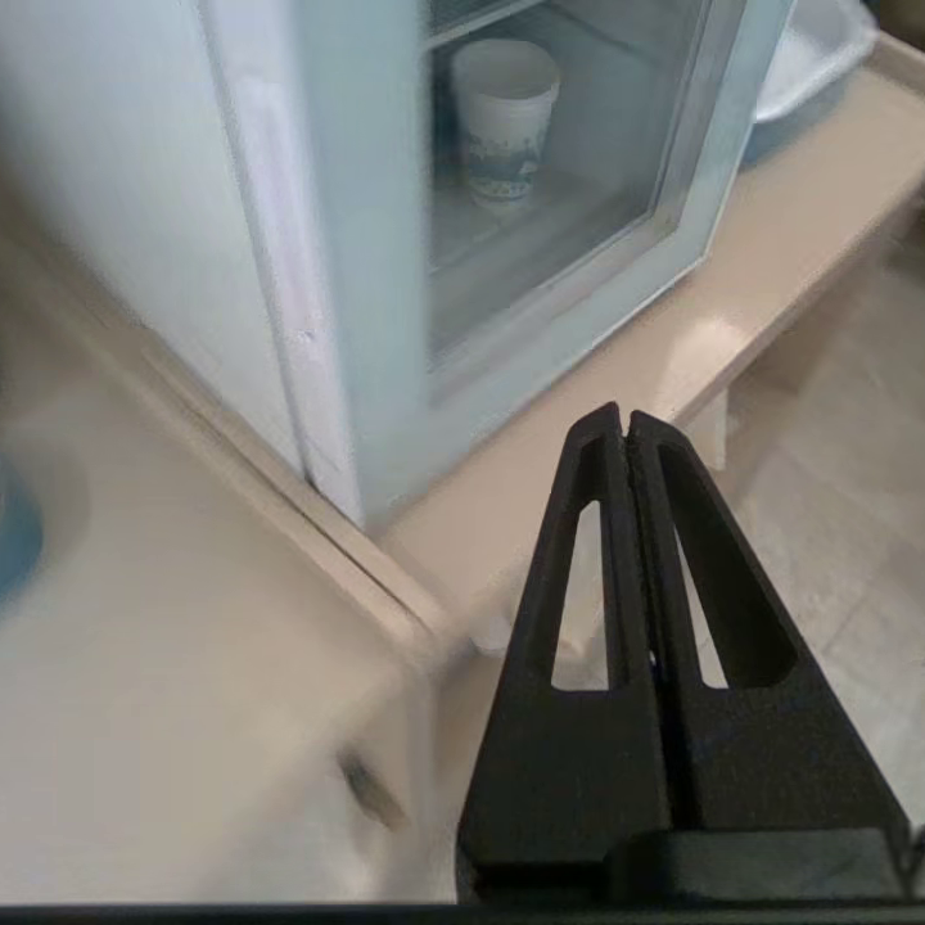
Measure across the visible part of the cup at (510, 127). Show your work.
Physical span ≈ 6.2 cm
Endpoints: (460, 127), (546, 127)
Span in pixels = 546 − 460 = 86 px
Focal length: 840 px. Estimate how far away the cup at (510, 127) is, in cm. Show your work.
Distance = focal length × physical span ÷ span in pixels = 840 × 6.2 ÷ 86 = 60.6 cm
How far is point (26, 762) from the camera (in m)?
0.447
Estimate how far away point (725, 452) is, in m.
1.235
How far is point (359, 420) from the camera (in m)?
0.441
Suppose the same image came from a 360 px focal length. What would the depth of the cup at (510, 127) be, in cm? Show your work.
Distance = focal length × physical span ÷ span in pixels = 360 × 6.2 ÷ 86 = 26.0 cm
